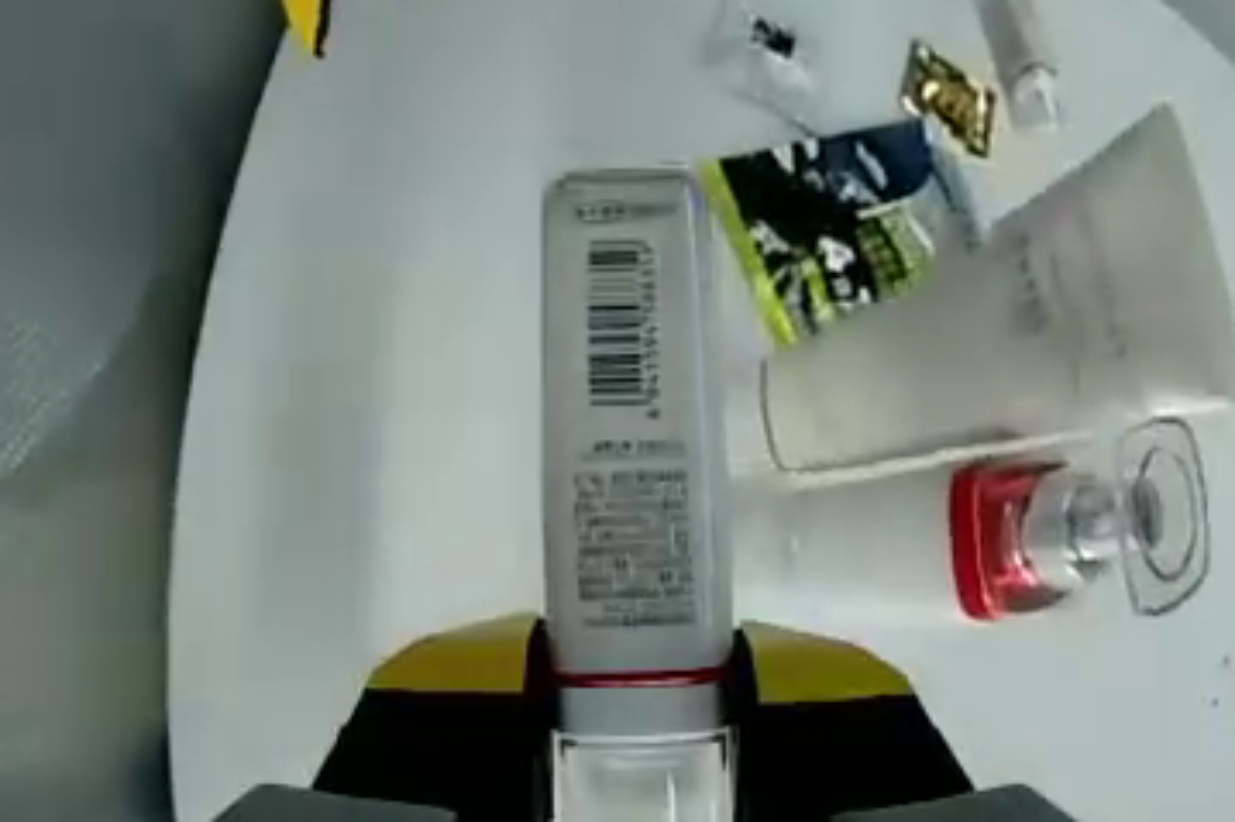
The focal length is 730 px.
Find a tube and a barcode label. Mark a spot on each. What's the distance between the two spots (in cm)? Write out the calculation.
Tube: pixel (1085, 321), depth ≈ 13.3 cm
Barcode label: pixel (617, 266), depth ≈ 11.8 cm
Gap across the image ≈ 9.7 cm
Depth gap = 13.3 - 11.8 = 1.5 cm
Distance = √(gap across the image² + depth gap²) = √(9.7² + 1.5²) = 9.8 cm
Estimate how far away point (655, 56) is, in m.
0.311
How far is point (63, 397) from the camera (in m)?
0.179
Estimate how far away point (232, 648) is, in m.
0.181
